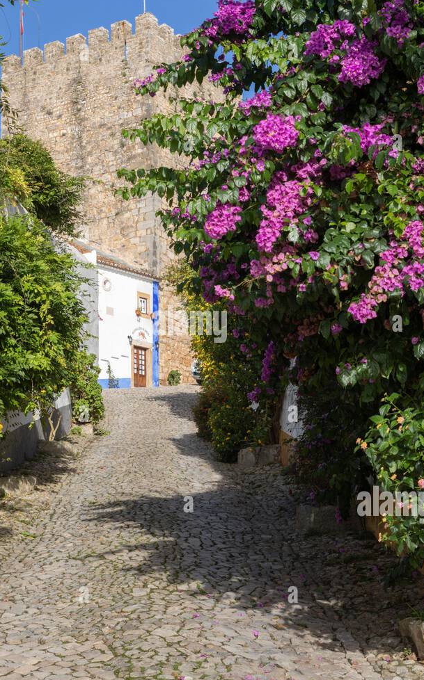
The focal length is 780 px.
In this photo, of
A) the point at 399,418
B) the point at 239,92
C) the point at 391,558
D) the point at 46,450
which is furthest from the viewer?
the point at 46,450

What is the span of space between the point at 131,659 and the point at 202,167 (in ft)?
10.7

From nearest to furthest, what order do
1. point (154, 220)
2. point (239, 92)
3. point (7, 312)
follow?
1. point (239, 92)
2. point (7, 312)
3. point (154, 220)

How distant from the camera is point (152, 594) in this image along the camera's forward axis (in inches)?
256

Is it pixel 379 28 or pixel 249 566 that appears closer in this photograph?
pixel 379 28

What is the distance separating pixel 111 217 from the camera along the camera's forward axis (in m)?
33.7

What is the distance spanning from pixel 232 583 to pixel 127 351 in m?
23.7

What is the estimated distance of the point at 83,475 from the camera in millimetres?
12433

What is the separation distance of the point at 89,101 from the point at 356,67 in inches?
1213

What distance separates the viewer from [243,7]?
17.8ft

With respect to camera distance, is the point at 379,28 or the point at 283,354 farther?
the point at 283,354

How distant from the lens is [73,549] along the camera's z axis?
26.6 ft

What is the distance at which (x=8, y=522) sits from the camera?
9156 millimetres

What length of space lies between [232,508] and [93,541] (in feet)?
8.60

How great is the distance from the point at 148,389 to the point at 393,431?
21.7m

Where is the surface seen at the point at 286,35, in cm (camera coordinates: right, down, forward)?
(50, -206, 534)

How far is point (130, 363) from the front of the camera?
100 ft

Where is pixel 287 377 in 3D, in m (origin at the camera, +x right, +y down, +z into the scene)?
(0.59, 0.29, 6.20)

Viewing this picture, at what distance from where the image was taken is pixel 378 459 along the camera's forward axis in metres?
4.62

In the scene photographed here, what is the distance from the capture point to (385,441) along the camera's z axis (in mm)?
4531

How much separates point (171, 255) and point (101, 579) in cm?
2903

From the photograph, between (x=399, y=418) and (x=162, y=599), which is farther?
(x=162, y=599)

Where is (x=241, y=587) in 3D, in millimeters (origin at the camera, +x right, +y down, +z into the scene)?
(264, 2183, 6876)
